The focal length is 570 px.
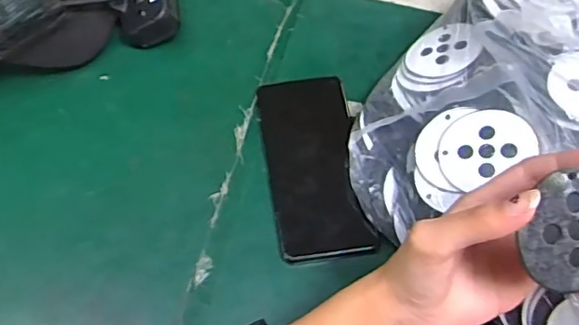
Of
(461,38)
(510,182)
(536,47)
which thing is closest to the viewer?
(510,182)

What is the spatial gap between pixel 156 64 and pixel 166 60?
1.0 centimetres

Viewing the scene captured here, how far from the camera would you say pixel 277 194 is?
1.415ft

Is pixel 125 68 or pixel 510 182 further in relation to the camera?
pixel 125 68

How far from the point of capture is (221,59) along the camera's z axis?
502 mm

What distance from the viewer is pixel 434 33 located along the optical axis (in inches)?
18.68

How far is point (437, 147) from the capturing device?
1.310ft

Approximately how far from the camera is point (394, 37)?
20.90 inches

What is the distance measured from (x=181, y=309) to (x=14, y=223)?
14.9 centimetres

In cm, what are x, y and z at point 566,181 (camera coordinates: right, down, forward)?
(13.5, 0.9, 27.9)

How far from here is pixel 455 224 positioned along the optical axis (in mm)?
281

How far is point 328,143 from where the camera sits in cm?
43.9

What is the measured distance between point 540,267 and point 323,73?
275 mm

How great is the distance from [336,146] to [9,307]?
0.26m

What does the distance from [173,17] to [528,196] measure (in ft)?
1.10

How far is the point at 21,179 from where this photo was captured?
0.45m

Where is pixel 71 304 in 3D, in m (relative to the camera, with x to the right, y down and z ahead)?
(-0.153, 0.100, 0.397)

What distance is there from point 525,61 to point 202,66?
0.861 feet

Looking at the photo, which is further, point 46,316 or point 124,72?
point 124,72

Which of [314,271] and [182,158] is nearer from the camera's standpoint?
[314,271]

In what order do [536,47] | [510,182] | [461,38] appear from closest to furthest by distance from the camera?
[510,182], [536,47], [461,38]

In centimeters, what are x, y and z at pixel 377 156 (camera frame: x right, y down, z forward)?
(6.6, -0.4, 42.4)

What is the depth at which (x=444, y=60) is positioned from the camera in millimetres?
443
